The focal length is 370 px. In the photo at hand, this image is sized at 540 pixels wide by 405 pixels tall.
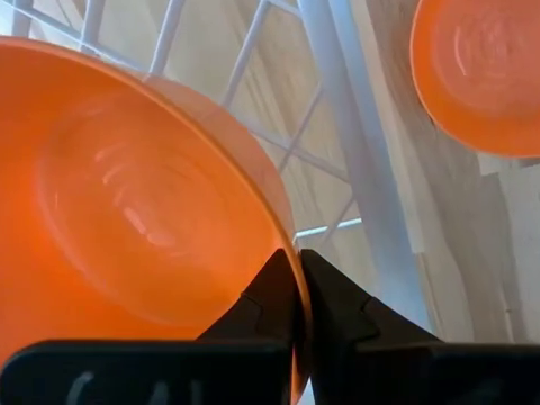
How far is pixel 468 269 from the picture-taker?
0.881 feet

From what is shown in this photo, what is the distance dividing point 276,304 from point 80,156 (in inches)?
3.85

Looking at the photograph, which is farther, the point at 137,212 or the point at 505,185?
the point at 505,185

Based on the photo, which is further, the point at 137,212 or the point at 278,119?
the point at 278,119

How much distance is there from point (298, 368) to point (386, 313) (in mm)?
26

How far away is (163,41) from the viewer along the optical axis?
25.2 centimetres

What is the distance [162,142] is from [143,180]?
18 millimetres

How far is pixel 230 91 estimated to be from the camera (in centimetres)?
25.6

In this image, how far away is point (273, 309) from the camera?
68 millimetres

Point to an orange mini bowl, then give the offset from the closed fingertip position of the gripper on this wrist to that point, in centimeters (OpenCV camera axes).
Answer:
(108, 203), offset (-7.1, -2.0, 2.8)

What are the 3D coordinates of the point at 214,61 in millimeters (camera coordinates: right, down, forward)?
(-38, -97, 250)

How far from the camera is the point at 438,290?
279mm

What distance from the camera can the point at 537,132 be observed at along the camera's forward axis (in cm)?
20.2

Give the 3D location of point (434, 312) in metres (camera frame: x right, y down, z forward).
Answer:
(0.130, 0.087, 0.287)

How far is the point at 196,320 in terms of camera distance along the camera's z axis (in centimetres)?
14.2

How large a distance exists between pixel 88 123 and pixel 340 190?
18.4cm

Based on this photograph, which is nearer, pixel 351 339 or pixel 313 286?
pixel 351 339

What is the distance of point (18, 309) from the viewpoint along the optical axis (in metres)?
0.13
